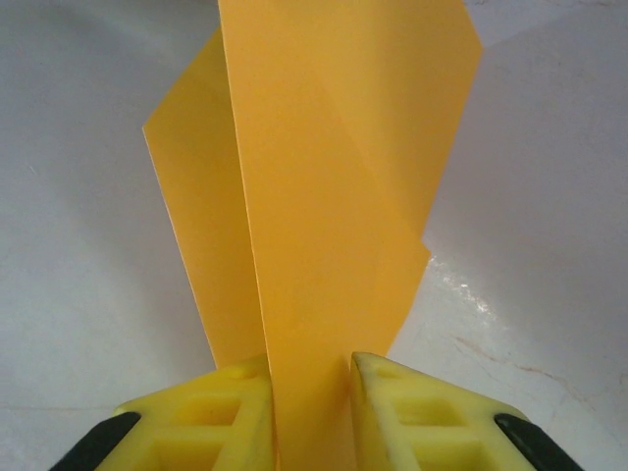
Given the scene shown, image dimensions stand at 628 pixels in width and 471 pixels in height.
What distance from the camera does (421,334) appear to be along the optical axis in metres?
0.117

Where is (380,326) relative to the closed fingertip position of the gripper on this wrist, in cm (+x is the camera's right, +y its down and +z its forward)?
(1.8, -0.8, 1.6)

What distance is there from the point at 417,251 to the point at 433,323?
0.023m

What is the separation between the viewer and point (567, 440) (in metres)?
0.112

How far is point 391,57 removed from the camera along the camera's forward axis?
0.124 meters

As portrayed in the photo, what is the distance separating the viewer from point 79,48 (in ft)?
0.447

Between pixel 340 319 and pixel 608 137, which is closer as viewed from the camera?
pixel 340 319

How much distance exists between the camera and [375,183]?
0.113m

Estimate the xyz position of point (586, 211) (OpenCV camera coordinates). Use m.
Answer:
(0.101, -0.009, 0.140)

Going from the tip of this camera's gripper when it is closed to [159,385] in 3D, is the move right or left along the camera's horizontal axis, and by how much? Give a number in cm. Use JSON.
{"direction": "left", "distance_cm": 4.2}

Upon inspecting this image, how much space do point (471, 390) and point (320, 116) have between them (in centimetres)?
9.0

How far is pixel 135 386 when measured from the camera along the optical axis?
102 millimetres

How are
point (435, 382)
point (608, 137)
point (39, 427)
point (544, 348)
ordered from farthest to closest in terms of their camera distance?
point (608, 137), point (544, 348), point (39, 427), point (435, 382)

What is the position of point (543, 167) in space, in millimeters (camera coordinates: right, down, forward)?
(87, -26, 145)

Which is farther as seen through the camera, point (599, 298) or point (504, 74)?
point (504, 74)

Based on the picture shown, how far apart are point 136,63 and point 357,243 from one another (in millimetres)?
104

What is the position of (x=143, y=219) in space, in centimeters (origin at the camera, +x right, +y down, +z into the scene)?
(-5.2, -0.5, 11.8)

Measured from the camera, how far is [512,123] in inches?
5.91

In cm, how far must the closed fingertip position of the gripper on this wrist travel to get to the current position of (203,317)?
3.8

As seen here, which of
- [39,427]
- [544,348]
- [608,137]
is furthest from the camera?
[608,137]

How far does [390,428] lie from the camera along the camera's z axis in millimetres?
60

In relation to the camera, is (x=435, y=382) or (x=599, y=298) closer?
(x=435, y=382)

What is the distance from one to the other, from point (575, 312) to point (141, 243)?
14.0cm

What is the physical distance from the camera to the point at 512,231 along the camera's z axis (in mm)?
134

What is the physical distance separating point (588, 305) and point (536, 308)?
0.063ft

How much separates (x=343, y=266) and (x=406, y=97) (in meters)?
0.066

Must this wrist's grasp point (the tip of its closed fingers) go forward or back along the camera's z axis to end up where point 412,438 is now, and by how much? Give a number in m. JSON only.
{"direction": "back", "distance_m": 0.036}
